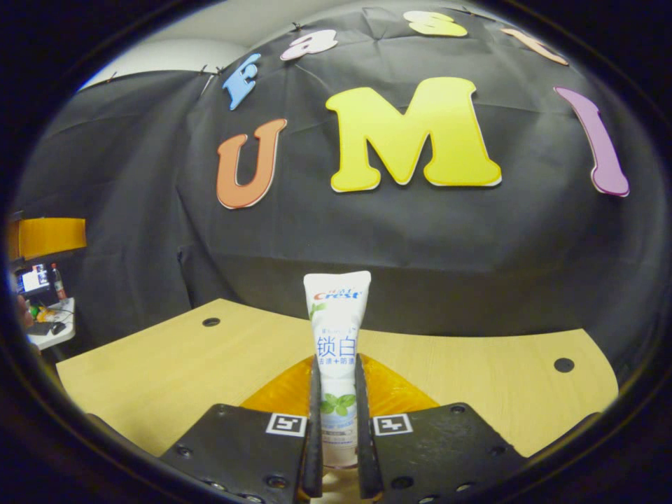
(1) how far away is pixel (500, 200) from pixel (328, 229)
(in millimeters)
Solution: ~381mm
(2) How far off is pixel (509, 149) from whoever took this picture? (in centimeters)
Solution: ~30.9cm
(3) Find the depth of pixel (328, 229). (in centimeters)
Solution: ~51.1cm
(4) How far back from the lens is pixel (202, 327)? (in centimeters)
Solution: ~52.0cm
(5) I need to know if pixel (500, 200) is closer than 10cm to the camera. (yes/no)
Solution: no
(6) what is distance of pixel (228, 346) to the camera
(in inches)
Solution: ~16.9in
